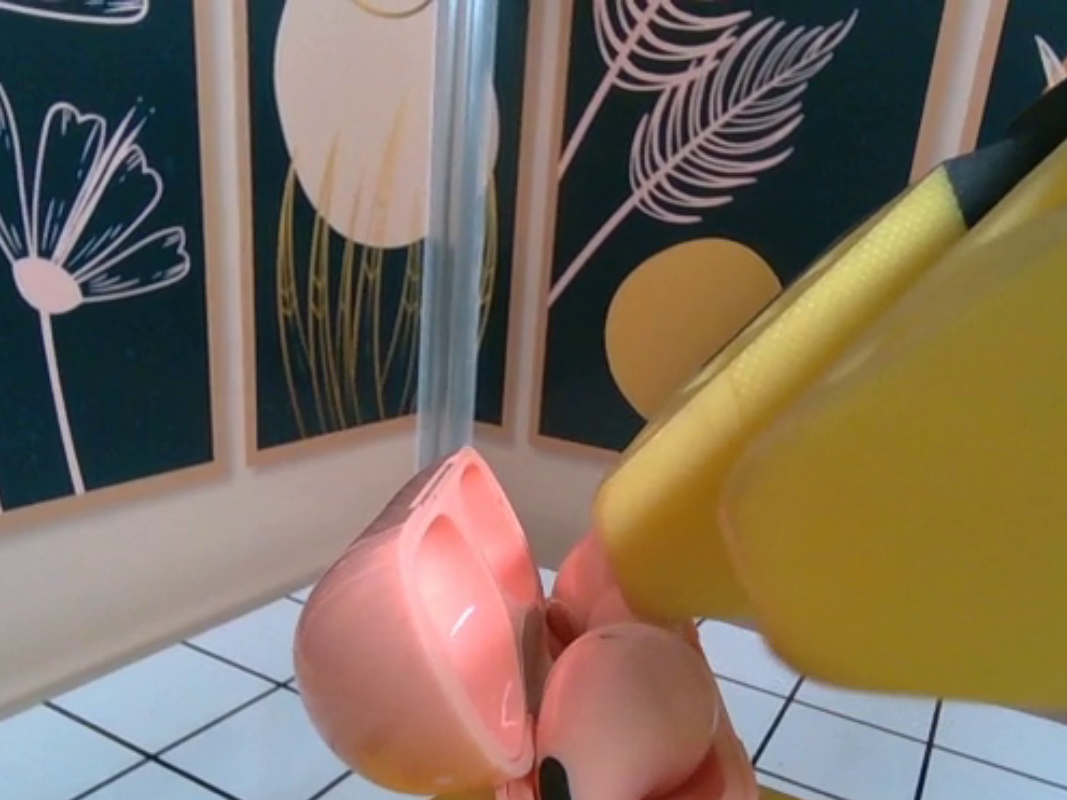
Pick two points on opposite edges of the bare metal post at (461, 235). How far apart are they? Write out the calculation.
Physical size ~ 5.7 cm
Edge pixels: (426, 234), (484, 237)
Size in the image = sqrt((484 - 426)**2 + (237 - 234)**2) = 58 px
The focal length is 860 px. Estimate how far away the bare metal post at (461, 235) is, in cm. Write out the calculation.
Depth = focal length * physical size / size in the image = 860 * 5.7 / 58 = 84.5 cm
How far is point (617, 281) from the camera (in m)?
0.784
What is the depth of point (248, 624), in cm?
65.1
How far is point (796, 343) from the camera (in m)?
0.095
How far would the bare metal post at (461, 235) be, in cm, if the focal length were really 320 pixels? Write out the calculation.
Depth = focal length * physical size / size in the image = 320 * 5.7 / 58 = 31.4 cm
